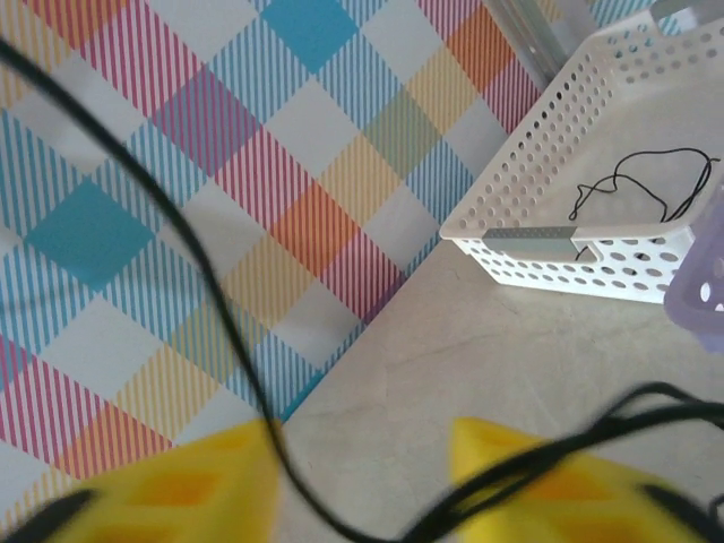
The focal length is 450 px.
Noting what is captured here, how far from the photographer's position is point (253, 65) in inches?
19.85

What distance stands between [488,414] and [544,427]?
4.7cm

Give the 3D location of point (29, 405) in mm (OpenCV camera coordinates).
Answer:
(-345, 140, 464)

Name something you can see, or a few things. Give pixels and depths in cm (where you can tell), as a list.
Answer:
- white basket (532, 198): 43.8 cm
- black strand (226, 328)

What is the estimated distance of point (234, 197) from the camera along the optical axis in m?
0.515

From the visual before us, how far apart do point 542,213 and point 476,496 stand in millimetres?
414

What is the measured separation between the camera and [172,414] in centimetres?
52.2

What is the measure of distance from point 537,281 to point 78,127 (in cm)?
46.6

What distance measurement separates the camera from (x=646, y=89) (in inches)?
17.98

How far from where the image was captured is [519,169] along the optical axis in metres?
0.429

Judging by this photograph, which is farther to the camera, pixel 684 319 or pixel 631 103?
pixel 631 103

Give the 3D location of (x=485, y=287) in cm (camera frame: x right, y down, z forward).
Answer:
(12.6, 1.4, 43.4)

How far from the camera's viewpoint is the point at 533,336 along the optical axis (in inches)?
13.75

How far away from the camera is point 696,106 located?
39.2 centimetres

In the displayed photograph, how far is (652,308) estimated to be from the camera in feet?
0.962

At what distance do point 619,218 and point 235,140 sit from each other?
398 mm

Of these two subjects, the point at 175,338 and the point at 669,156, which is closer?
the point at 669,156

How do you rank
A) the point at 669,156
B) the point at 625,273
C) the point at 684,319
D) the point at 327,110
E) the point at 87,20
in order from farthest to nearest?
the point at 327,110, the point at 87,20, the point at 669,156, the point at 625,273, the point at 684,319
